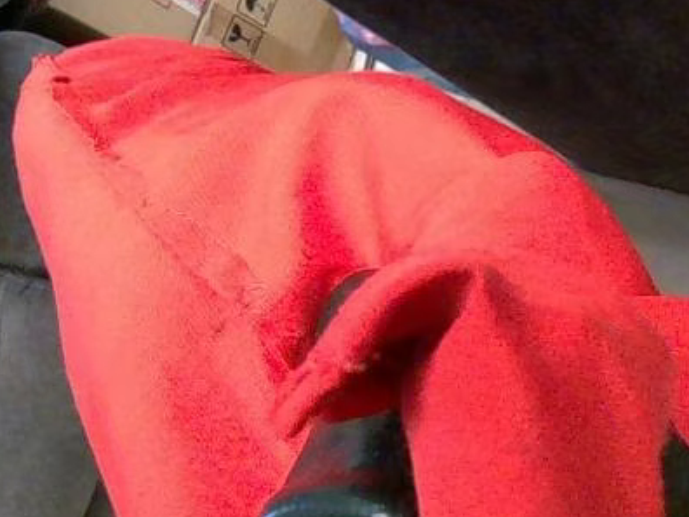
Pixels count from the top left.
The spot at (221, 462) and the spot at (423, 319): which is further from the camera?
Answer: spot at (221, 462)
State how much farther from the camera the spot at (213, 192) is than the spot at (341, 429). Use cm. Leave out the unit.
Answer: 6.6
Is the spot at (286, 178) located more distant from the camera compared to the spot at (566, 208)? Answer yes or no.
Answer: Yes
